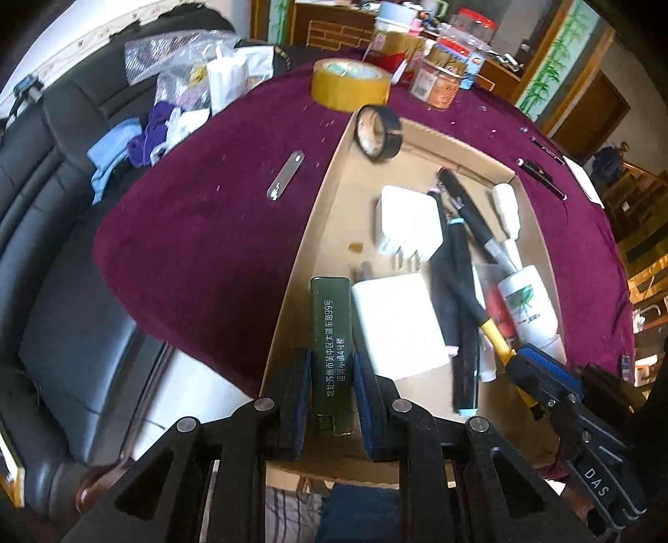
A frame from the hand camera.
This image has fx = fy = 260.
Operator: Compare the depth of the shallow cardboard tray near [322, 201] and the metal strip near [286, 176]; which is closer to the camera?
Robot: The shallow cardboard tray
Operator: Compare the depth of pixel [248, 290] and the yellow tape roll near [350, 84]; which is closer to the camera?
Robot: Pixel [248, 290]
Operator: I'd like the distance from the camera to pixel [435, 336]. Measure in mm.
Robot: 133 mm
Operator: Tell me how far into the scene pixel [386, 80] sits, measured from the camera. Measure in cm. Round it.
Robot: 25 cm
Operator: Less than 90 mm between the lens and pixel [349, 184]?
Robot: No
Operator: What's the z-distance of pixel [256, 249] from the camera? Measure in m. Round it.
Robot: 0.18 m
